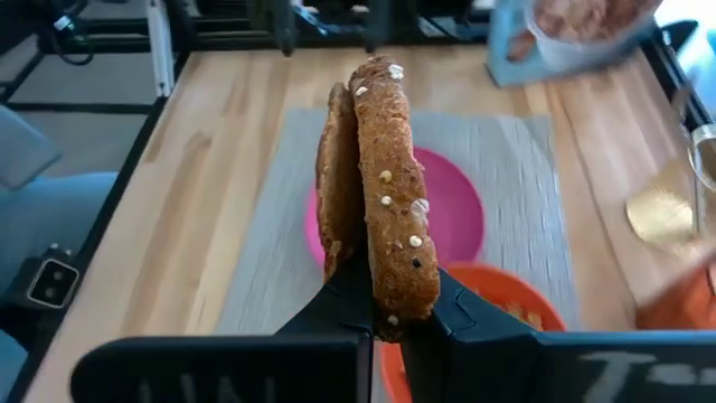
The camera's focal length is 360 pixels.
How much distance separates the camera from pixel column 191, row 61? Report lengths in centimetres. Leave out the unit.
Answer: 62.3
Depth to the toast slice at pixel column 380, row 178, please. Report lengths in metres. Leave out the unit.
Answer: 0.082
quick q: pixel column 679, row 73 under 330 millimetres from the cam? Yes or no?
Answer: no
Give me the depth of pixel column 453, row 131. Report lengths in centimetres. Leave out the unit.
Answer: 49.3
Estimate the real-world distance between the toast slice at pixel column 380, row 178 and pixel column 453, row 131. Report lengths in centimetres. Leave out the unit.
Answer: 43.9
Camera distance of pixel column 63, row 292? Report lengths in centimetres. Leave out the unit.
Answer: 38.9
